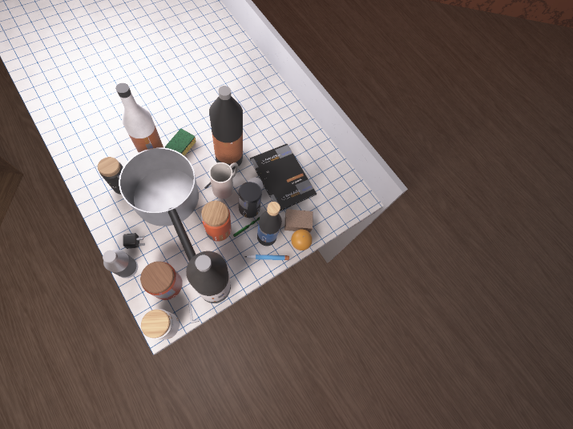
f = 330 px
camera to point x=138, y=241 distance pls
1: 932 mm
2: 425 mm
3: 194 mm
1: 932 mm
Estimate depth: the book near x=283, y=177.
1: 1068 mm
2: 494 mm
1: 1068 mm
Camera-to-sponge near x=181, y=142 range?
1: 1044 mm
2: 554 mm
1: 1044 mm
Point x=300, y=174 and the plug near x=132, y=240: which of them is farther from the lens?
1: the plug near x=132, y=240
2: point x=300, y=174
2: point x=300, y=174
